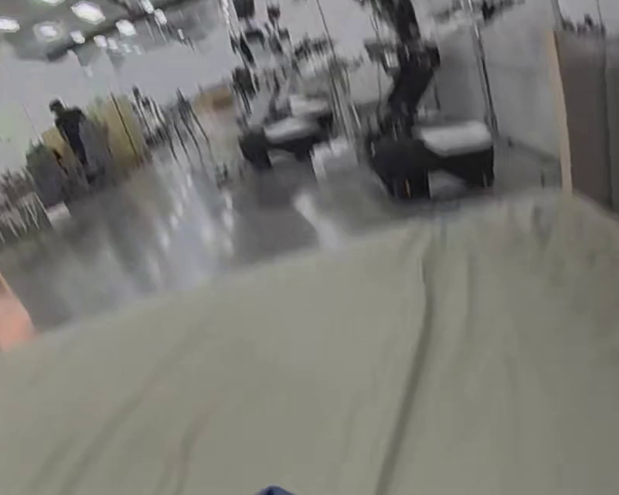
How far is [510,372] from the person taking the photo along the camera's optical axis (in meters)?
0.52

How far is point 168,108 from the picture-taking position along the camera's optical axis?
6.91 metres

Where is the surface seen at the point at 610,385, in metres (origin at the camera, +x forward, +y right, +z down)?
(0.452, 0.379, 0.141)

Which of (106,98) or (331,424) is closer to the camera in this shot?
(331,424)

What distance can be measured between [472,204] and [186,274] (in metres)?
1.60

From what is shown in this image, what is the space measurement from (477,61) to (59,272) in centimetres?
373.5

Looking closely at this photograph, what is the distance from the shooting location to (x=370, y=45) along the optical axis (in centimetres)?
346.5

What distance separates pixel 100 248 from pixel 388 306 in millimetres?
3397

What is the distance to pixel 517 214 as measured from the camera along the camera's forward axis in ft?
3.07

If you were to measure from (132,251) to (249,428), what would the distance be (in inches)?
112.71

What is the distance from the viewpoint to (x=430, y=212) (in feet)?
7.61

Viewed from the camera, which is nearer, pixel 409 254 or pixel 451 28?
pixel 409 254

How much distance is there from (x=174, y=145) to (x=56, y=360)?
6.76 m

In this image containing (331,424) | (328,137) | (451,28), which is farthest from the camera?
(328,137)

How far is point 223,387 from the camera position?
0.62 m

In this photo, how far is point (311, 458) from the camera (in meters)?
0.46

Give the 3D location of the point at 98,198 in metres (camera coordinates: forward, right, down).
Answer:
(5.761, -2.908, -0.805)

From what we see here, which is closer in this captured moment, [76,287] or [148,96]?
[76,287]

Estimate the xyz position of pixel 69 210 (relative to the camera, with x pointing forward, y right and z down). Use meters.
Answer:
(5.906, -3.485, -0.707)

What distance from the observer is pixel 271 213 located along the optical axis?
293.4 cm

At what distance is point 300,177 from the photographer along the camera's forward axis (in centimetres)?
359.4

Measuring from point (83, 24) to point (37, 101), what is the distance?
149.8 centimetres

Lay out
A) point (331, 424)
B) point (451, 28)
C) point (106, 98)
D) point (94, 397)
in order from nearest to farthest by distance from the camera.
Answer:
1. point (331, 424)
2. point (94, 397)
3. point (451, 28)
4. point (106, 98)
